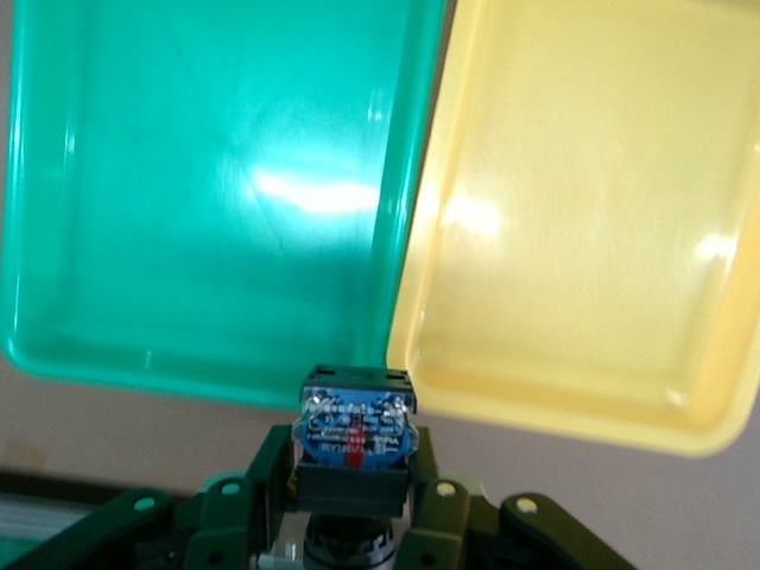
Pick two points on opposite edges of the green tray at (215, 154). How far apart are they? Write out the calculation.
Actual span: about 25.2 cm
Edges: (8, 187), (411, 205)
Span in the image = sqrt((411 - 8)^2 + (205 - 187)^2) = 403 px
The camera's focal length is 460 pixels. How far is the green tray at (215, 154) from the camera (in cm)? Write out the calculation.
Distance from the camera = focal length * actual span / span in the image = 460 * 25.2 / 403 = 28.8 cm
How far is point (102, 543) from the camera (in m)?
0.096
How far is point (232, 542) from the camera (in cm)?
9.1
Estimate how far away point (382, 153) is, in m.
0.316
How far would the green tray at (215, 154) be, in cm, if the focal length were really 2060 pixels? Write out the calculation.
Distance from the camera = focal length * actual span / span in the image = 2060 * 25.2 / 403 = 128.8 cm
